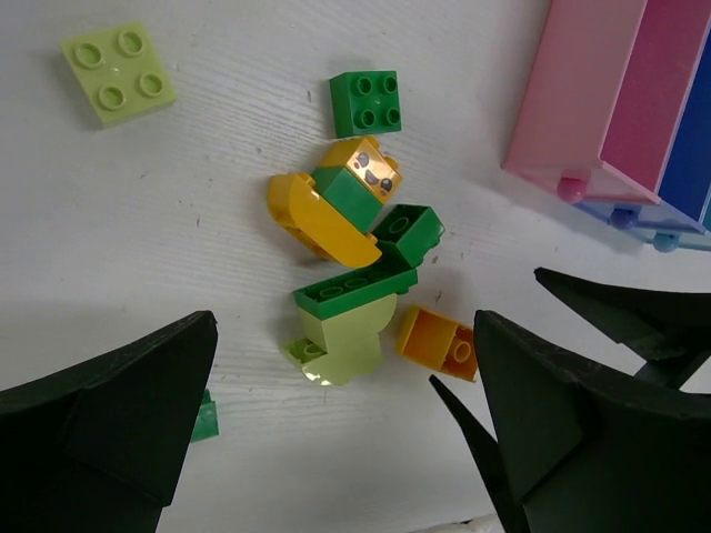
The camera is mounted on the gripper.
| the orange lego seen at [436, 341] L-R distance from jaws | 2.1 inches to the right. |
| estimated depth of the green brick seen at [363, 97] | 8.8 inches. |
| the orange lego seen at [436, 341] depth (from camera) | 10.3 inches. |
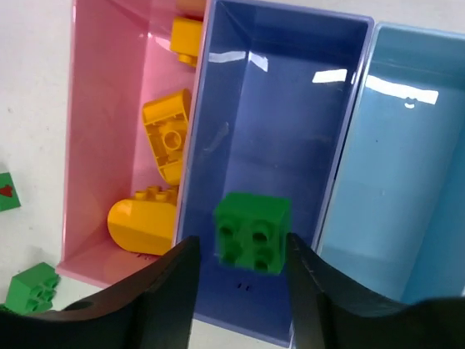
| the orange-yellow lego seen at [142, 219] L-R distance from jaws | 2.8 inches to the left. |
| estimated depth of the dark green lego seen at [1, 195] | 10.8 inches. |
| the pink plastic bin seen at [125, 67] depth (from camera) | 8.5 inches. |
